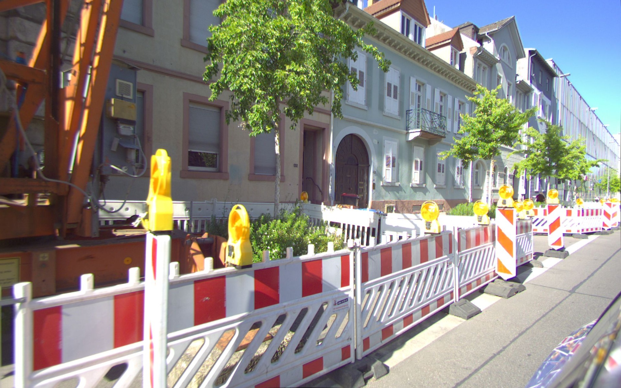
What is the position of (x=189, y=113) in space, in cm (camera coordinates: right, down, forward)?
(-340, -215, 935)

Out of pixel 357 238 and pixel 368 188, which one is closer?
pixel 357 238

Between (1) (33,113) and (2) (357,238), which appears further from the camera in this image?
(2) (357,238)

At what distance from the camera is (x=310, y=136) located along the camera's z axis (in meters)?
13.5

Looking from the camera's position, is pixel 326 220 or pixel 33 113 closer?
pixel 33 113

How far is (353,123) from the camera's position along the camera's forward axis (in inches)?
550

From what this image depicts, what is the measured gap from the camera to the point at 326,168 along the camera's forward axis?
42.5 ft

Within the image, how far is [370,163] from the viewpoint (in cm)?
1510

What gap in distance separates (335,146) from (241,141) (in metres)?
4.38

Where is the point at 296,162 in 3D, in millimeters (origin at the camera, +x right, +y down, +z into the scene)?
(-380, -981, 11850)

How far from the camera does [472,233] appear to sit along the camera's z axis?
463 cm

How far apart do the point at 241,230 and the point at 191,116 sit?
4.88 meters

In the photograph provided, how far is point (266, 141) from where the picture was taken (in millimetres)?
11185

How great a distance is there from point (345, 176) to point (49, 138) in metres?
11.9

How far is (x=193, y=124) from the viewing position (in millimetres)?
9429

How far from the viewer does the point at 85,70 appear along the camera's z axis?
262 centimetres

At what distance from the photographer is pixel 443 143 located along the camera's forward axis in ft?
64.6

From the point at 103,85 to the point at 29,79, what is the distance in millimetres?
544

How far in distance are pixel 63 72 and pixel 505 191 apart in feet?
103

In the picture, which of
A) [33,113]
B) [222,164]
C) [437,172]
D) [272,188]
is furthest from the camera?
[437,172]

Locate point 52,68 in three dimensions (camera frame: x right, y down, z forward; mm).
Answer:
(-2184, -1015, 2768)

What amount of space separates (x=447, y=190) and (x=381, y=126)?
306 inches

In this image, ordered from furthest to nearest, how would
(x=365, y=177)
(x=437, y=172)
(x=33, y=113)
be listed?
(x=437, y=172) > (x=365, y=177) > (x=33, y=113)
